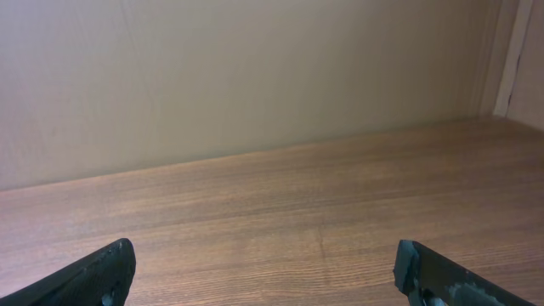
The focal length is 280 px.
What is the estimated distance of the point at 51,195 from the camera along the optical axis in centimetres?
58.6

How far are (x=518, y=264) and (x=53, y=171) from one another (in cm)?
85.3

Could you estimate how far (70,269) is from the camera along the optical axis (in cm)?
6.8

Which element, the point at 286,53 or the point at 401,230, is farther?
the point at 286,53

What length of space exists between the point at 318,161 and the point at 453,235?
0.266 m

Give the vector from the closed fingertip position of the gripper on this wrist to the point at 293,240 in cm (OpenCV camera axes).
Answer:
(3.2, 8.1, 26.5)

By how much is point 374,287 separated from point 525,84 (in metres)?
0.577

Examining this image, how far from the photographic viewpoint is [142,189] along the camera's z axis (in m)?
0.549

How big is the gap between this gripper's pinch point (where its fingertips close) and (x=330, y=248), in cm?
26.9

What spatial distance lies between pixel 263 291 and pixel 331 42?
47.7cm

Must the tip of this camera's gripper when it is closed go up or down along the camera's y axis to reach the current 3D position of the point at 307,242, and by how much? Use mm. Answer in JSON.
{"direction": "down", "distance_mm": 82}

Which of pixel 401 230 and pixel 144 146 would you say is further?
pixel 144 146

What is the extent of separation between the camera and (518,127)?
558 millimetres

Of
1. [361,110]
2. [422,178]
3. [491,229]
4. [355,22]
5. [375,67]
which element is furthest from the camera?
[361,110]

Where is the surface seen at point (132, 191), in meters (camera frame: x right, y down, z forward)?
(-0.274, 0.079, 0.548)

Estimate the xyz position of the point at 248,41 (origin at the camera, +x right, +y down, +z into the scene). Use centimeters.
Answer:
(-4.2, -22.2, 55.2)

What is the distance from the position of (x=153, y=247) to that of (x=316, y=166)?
312mm

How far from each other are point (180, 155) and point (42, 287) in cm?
60.9

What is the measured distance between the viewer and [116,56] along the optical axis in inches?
21.65

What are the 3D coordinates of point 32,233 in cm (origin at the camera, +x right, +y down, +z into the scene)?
(-40.3, 13.9, 46.5)

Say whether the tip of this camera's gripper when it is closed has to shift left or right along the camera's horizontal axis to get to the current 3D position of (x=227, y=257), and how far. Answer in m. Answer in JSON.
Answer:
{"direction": "left", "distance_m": 0.054}

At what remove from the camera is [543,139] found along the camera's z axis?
50.0cm

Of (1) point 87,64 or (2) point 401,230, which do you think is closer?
(2) point 401,230

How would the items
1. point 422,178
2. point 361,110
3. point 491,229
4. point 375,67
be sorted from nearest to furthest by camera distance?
point 491,229
point 422,178
point 375,67
point 361,110

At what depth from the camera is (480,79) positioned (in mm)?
609

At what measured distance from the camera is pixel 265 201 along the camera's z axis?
1.475 feet

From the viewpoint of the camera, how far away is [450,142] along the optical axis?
0.539 metres
